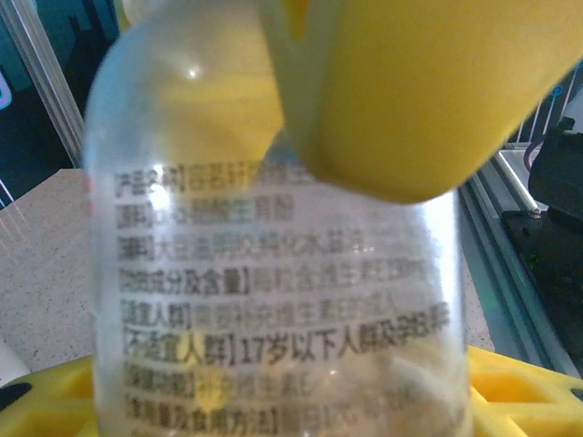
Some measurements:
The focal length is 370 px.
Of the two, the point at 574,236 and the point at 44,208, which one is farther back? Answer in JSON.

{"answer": "point at 44,208"}

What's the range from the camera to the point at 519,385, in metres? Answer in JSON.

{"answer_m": 0.065}

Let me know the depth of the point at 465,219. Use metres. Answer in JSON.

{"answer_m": 0.469}

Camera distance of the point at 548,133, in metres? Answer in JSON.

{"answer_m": 0.297}

